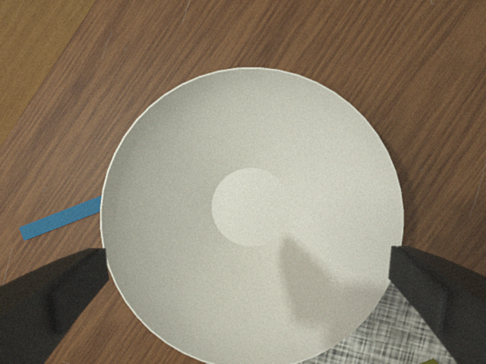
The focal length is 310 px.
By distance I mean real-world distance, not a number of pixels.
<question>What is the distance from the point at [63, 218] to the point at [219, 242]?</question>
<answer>0.174 m</answer>
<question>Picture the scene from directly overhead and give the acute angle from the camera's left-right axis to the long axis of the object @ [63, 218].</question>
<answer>21 degrees</answer>
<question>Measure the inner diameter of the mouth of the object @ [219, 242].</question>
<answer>0.228 m</answer>
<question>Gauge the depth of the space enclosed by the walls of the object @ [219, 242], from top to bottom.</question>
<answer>0.098 m</answer>
